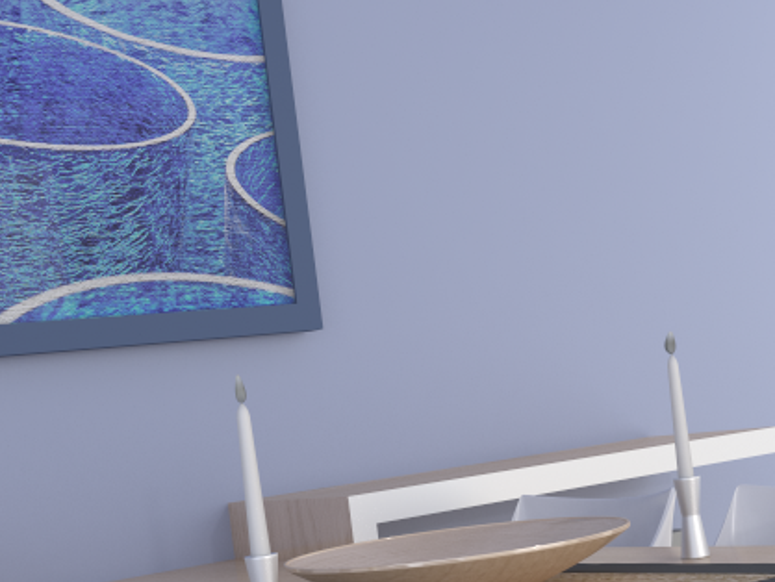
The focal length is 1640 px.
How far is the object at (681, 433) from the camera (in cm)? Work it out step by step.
Edge pixels: (672, 335), (695, 559)
True span ≈ 34.4 cm
Span in the image = √((695 - 672)² + (559 - 335)²) = 225 px
Distance = focal length × true span / span in the image = 1640 × 34.4 / 225 = 250.7 cm
